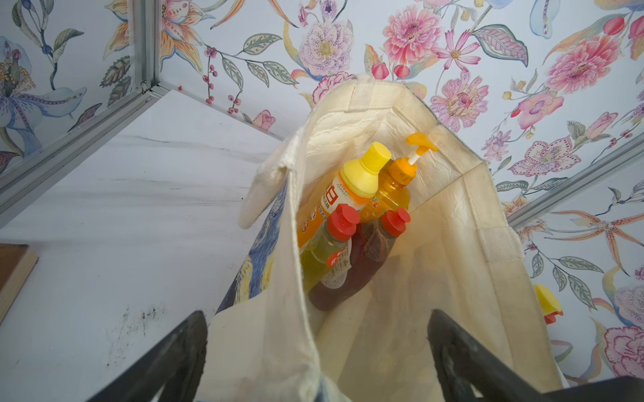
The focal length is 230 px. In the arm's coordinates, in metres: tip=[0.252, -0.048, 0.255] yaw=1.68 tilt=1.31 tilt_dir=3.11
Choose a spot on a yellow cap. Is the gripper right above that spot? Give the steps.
Yellow cap: pixel (548, 302)
Going straight down, the gripper lands at: (212, 400)
Error right in the image: about 0.279 m
Error up in the image: about 0.064 m
Image right, in the arm's axes = (cos(yaw), sin(yaw)) = (cos(1.68), sin(1.68)) = (-0.109, 0.994)
Image up, in the arm's axes = (-sin(yaw), cos(yaw)) = (-0.994, -0.109)
Move = error right * image right + error up * image up = 0.279 * (-0.109, 0.994) + 0.064 * (-0.994, -0.109) = (-0.094, 0.270) m
Target = tip + move = (0.252, -0.048) + (-0.094, 0.270) = (0.158, 0.222) m
Length of the move = sqrt((-0.094)^2 + 0.270^2) = 0.286 m
Lined up (within 0.02 m)? 0.286 >= 0.02, so no
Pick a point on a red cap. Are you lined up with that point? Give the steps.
Red cap: pixel (343, 221)
Going straight down, the gripper lands at: (212, 400)
Error right in the image: about 0.050 m
Error up in the image: about 0.106 m
Image right, in the arm's axes = (cos(yaw), sin(yaw)) = (cos(1.68), sin(1.68)) = (-0.109, 0.994)
Image up, in the arm's axes = (-sin(yaw), cos(yaw)) = (-0.994, -0.109)
Move = error right * image right + error up * image up = 0.050 * (-0.109, 0.994) + 0.106 * (-0.994, -0.109) = (-0.111, 0.038) m
Target = tip + move = (0.252, -0.048) + (-0.111, 0.038) = (0.141, -0.010) m
Length of the move = sqrt((-0.111)^2 + 0.038^2) = 0.117 m
Lined up (within 0.02 m)? 0.117 >= 0.02, so no
